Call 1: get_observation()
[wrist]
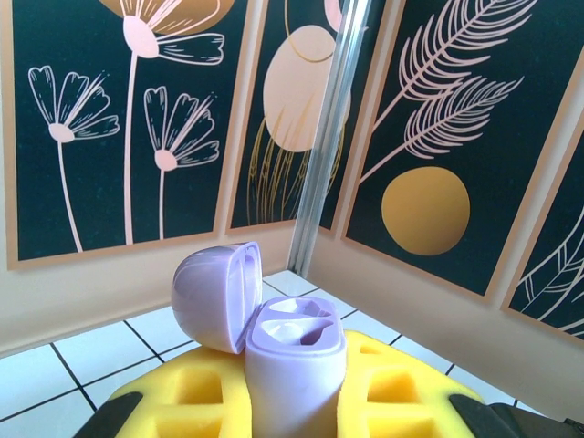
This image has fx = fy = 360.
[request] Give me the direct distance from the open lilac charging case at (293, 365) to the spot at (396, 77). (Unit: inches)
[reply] Roughly 30.1 inches.
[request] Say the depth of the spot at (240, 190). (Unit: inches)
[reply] Roughly 27.8 inches.
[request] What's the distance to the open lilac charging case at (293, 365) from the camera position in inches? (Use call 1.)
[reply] Roughly 2.5 inches.
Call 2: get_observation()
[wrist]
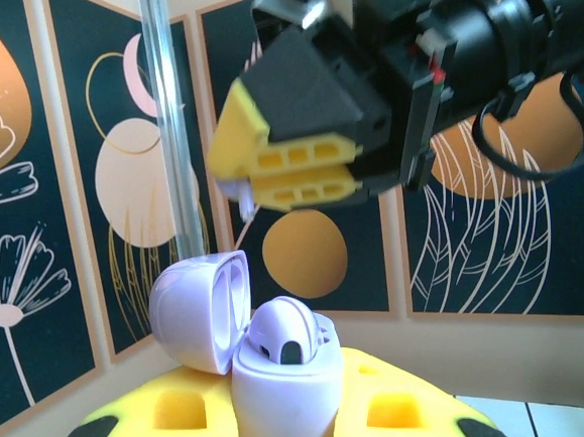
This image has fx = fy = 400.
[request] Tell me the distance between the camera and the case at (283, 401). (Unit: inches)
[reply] Roughly 2.4 inches.
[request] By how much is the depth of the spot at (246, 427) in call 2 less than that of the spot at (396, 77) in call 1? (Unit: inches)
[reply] 26.1 inches.
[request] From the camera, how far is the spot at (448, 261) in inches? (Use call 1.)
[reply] Roughly 27.4 inches.
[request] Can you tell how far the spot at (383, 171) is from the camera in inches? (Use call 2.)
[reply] Roughly 7.2 inches.
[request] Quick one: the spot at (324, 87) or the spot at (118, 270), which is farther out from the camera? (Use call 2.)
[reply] The spot at (118, 270).
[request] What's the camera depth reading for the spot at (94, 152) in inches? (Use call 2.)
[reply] Roughly 26.3 inches.
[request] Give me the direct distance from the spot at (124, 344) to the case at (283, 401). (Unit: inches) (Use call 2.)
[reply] Roughly 28.6 inches.
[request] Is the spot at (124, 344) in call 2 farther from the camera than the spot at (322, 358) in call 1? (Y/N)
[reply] Y.
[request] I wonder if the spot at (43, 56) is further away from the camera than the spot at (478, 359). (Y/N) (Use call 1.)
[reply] N.
